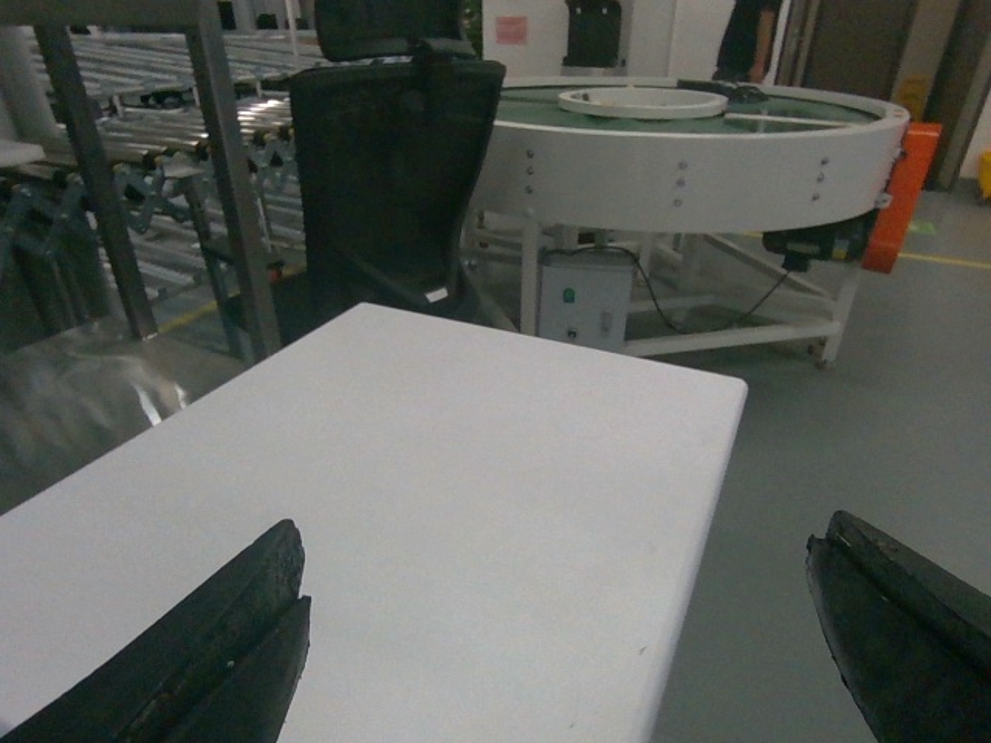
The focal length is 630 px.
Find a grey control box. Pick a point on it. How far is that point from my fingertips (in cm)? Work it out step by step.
Where the fingertips would meet: pixel (564, 529), depth ≈ 10.0 cm
Grey control box: pixel (586, 285), depth ≈ 177.8 cm
Forward = object depth - fingertip depth = 177.8 - 10.0 = 167.8 cm
Right of the fingertips ≈ 20.5 cm
Down from the fingertips ≈ -31.3 cm
Total distance = sqrt(forward^2 + right^2 + down^2) = sqrt(167.8^2 + 20.5^2 + (-31.3)^2) = 171.9 cm
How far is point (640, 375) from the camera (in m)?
0.665
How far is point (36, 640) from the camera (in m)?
0.380
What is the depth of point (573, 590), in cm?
41.2
